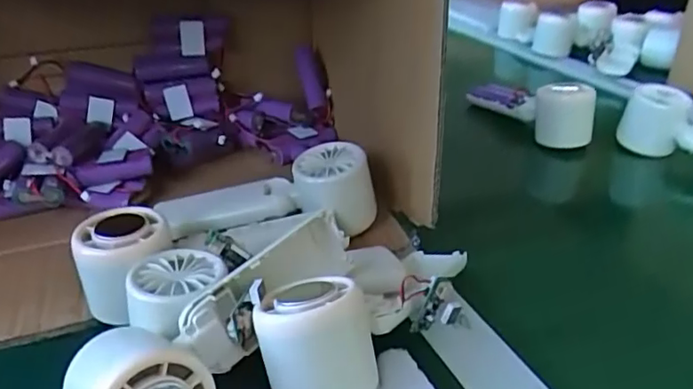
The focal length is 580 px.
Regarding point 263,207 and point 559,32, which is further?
point 559,32

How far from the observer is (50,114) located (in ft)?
1.686

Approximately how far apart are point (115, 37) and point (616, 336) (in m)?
0.664

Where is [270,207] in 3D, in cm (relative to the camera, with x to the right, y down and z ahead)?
(-5.5, 0.9, 42.5)

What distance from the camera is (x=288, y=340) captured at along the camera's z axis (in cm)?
27.4

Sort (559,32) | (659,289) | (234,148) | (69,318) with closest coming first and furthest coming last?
1. (69,318)
2. (234,148)
3. (659,289)
4. (559,32)

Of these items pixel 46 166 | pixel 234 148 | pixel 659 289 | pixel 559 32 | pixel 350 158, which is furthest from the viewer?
pixel 559 32

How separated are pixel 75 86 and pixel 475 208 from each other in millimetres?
460

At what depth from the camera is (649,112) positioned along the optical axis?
1.868ft

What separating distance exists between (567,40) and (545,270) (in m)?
0.369

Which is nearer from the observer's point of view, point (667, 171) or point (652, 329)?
point (667, 171)

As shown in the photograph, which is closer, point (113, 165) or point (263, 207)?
point (263, 207)

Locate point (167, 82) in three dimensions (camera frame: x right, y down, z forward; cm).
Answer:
(-16.3, -10.2, 53.3)

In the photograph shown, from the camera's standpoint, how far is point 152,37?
0.526 metres

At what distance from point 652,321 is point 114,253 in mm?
645

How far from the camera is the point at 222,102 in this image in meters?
0.548

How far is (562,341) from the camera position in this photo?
74.8 cm

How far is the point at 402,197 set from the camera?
469 mm

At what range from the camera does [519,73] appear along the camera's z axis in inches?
38.36

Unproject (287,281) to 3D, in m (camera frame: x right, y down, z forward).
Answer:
(-0.032, 0.048, 0.319)

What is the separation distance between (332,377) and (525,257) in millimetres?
474

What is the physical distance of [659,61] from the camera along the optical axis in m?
0.803

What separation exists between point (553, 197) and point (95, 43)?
494mm
